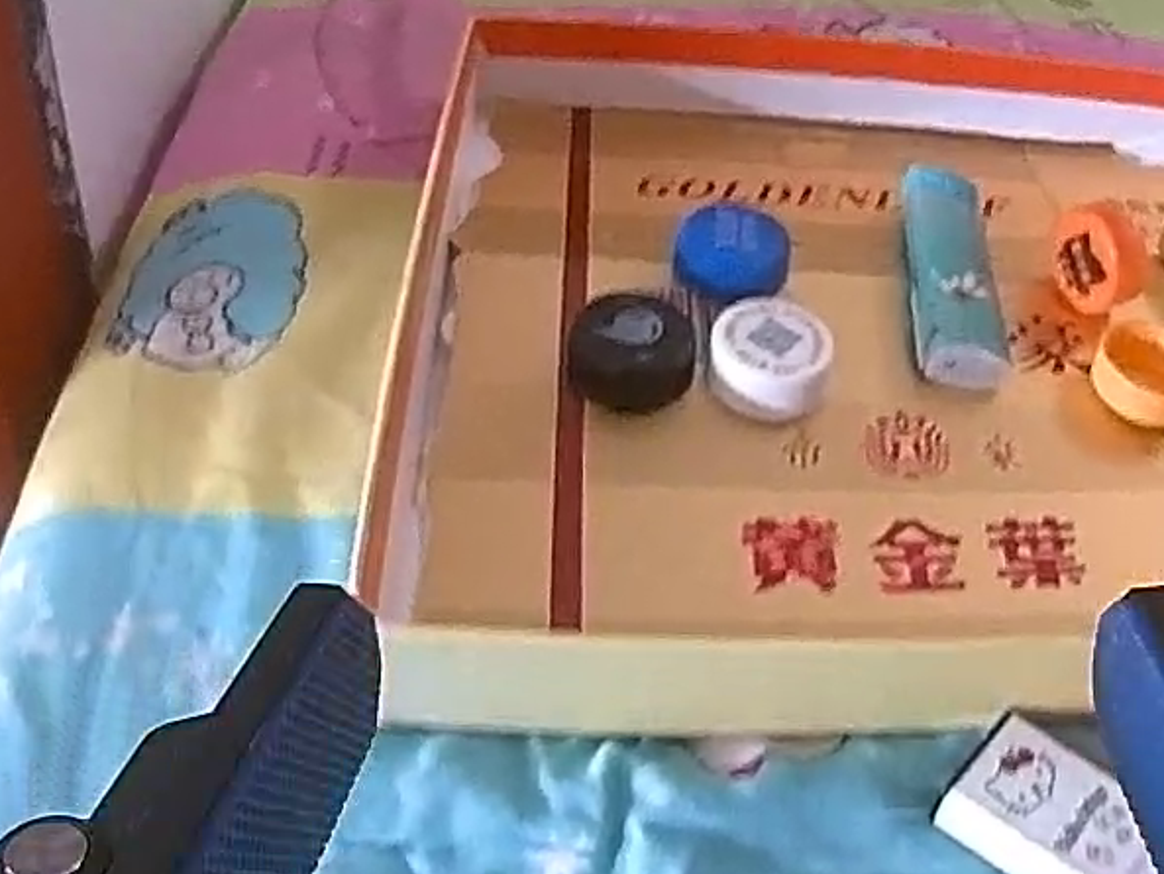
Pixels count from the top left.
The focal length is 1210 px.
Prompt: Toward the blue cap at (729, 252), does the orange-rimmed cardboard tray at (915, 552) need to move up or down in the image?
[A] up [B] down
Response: [A] up

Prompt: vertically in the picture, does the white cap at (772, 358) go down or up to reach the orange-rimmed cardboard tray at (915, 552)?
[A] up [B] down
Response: [B] down

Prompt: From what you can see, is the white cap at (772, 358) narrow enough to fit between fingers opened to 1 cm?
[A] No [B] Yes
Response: [A] No

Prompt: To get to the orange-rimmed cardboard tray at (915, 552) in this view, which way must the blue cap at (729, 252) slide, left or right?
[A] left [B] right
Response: [B] right

